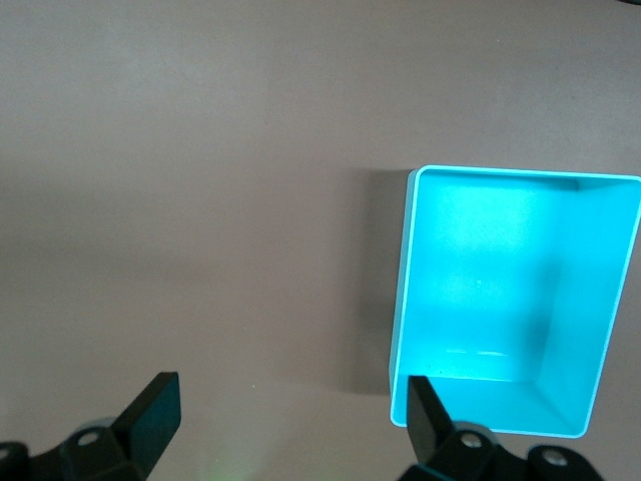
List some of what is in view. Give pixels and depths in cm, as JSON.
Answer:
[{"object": "teal bin", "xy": [400, 301], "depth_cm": 46.6}]

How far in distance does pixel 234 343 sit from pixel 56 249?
0.940 feet

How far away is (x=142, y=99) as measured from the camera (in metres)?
0.49

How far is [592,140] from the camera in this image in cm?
48.3

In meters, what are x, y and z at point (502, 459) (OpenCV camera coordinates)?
(0.047, 0.058, 0.102)

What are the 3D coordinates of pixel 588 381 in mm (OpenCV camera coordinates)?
(309, 162, 446)

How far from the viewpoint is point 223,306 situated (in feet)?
1.82

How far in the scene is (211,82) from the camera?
48.7 centimetres

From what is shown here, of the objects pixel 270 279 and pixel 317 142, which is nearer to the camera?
pixel 317 142

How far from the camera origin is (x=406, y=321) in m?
0.55

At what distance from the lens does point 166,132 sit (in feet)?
1.65

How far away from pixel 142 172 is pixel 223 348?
0.894 feet

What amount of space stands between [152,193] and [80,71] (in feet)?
0.57

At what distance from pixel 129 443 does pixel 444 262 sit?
470mm

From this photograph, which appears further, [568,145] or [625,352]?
[625,352]

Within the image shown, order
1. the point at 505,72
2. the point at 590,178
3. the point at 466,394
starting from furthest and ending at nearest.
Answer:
the point at 466,394, the point at 505,72, the point at 590,178

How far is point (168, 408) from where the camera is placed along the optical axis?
5.49 inches

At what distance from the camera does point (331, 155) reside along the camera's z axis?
50.1 centimetres
